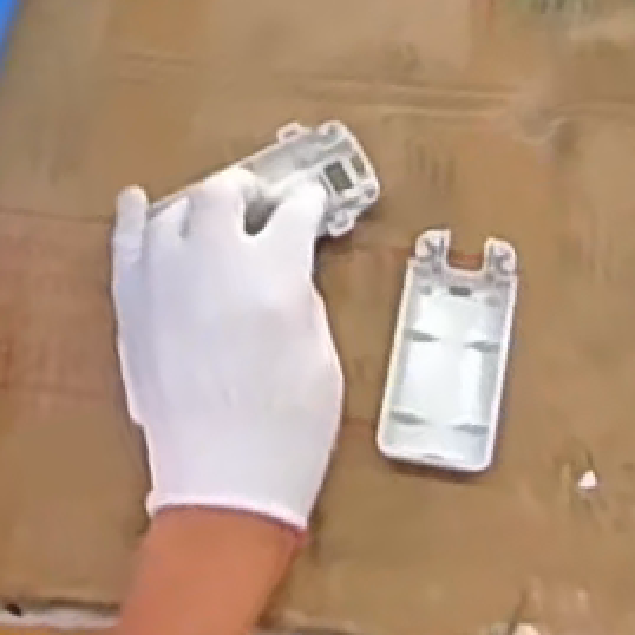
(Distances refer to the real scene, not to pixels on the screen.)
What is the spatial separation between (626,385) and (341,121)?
0.531 ft

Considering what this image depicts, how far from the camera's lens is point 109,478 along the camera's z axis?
1.848 feet

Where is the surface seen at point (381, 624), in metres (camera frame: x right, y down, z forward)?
(0.024, 0.116, 0.547)

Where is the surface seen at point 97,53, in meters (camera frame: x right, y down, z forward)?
(-0.098, -0.118, 0.619)

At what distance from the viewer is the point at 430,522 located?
55.6cm

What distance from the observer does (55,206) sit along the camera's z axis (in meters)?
0.594

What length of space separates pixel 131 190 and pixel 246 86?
7.1 cm

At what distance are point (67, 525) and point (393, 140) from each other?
0.680 feet

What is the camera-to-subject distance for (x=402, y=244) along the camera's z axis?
58.6cm

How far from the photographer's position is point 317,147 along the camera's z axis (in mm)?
591

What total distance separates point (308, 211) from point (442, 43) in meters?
0.112

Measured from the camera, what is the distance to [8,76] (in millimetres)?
615

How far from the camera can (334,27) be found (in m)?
0.618

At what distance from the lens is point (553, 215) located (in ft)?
1.929

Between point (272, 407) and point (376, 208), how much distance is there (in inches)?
4.33

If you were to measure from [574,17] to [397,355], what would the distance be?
17.5 centimetres

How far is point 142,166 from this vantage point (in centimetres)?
59.7

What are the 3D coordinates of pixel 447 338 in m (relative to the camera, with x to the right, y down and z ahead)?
(0.052, 0.008, 0.568)

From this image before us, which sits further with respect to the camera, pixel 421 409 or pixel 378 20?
pixel 378 20
